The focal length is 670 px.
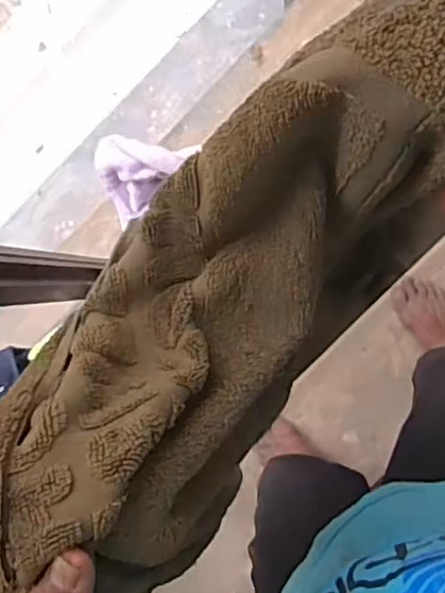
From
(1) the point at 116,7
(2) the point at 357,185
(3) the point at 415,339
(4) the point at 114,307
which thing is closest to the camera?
(2) the point at 357,185

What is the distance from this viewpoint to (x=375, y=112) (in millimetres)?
294

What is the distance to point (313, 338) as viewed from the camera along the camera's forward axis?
1.941m

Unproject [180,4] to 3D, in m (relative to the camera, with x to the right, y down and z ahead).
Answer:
(-0.158, -1.076, 2.484)

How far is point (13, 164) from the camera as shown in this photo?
8.417 ft

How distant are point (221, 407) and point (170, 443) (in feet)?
0.130

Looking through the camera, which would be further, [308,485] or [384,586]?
[308,485]

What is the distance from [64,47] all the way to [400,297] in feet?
6.120

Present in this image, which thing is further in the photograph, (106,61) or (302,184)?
(106,61)

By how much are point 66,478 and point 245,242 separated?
0.541 feet

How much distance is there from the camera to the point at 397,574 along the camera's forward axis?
1.185 feet

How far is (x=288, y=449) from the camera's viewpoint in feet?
4.106

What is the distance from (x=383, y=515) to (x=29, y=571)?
1.076 feet

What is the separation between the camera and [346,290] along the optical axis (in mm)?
1918

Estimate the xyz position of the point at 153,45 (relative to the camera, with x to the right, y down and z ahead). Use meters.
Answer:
(-0.257, -0.931, 2.493)

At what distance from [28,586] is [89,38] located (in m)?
2.539

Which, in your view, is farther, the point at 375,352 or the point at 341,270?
the point at 341,270

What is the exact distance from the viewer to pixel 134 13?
8.225 ft

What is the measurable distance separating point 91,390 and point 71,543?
72 mm

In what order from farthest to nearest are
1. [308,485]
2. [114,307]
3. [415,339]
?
[415,339] → [308,485] → [114,307]

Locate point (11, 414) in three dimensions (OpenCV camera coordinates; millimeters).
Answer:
(-97, 54, 308)

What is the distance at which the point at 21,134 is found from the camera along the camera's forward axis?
2.553 metres

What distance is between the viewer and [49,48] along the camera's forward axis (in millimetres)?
2567
